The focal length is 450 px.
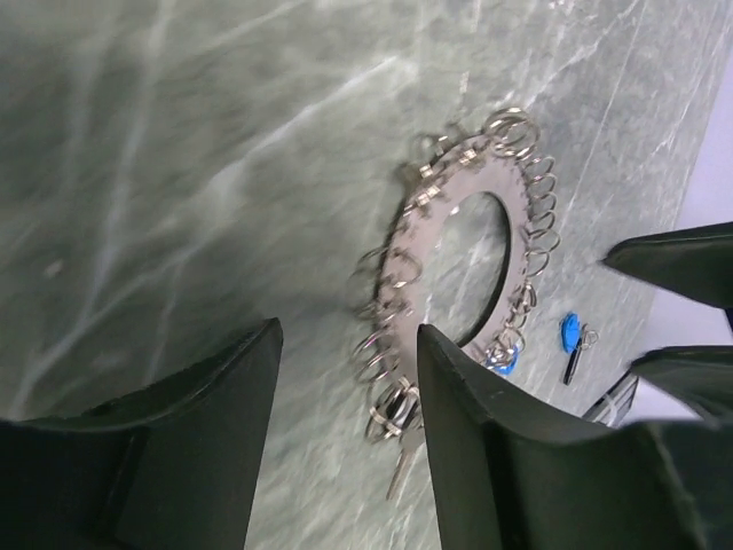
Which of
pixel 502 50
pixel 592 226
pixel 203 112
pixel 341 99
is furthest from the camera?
pixel 592 226

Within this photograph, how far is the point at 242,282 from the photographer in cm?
14.2

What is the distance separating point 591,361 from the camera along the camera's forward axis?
19.60 inches

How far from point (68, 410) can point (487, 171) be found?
0.655 feet

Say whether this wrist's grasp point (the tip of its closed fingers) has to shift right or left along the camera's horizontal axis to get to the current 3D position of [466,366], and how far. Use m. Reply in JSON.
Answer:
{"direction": "right", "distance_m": 0.029}

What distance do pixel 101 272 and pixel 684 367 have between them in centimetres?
17.3

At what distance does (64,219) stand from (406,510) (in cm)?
24.8

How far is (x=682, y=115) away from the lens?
1.607ft

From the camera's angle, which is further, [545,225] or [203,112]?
[545,225]

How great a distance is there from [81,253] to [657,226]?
2.049 ft

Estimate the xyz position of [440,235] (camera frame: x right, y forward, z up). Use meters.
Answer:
(0.036, 0.215, 0.020)

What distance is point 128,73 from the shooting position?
0.10 m

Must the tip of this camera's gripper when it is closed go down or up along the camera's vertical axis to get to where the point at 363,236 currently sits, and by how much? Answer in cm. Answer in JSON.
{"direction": "up", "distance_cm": 3.4}

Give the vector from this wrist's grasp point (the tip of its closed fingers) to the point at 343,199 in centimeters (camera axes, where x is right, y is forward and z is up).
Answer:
(-0.2, 1.4, 4.6)

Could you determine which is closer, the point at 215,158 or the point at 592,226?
the point at 215,158

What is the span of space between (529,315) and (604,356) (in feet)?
0.91

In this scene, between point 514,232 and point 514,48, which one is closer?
point 514,48

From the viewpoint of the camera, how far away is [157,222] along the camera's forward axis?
0.388ft

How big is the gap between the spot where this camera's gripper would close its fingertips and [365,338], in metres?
0.05

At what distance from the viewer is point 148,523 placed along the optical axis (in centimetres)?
6.6

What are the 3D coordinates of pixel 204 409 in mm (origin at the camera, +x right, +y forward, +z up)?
(-29, 81, -24)

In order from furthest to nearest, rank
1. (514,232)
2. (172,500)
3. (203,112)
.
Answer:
(514,232)
(203,112)
(172,500)

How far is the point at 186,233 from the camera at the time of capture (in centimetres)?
12.4

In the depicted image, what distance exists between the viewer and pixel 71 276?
107mm

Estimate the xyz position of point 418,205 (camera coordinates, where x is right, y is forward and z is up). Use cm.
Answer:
(2.3, 19.5, 3.1)

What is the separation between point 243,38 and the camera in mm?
121
